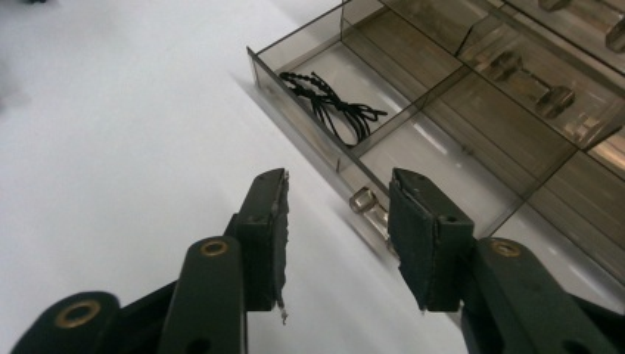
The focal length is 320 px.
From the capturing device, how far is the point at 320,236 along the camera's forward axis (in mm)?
161

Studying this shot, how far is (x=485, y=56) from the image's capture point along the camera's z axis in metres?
0.145

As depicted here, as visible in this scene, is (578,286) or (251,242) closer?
(251,242)

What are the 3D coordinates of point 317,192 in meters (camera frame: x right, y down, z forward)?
(0.003, 0.008, 0.171)

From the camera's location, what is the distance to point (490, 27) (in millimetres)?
138

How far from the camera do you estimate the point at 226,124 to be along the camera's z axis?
0.617 feet

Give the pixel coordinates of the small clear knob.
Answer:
[361,199]

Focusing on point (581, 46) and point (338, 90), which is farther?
point (338, 90)

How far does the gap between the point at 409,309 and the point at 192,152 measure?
0.139 m

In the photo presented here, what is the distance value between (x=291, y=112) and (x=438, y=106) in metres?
0.089

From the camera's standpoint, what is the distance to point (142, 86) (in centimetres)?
19.9

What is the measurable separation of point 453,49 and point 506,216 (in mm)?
89

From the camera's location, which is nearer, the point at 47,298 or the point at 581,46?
the point at 581,46

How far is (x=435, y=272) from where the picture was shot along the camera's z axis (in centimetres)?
7.5

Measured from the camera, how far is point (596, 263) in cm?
15.6

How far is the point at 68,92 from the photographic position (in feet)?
0.644

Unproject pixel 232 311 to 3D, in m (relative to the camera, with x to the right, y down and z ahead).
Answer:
(-0.013, 0.022, 0.052)

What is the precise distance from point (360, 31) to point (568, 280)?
184 mm
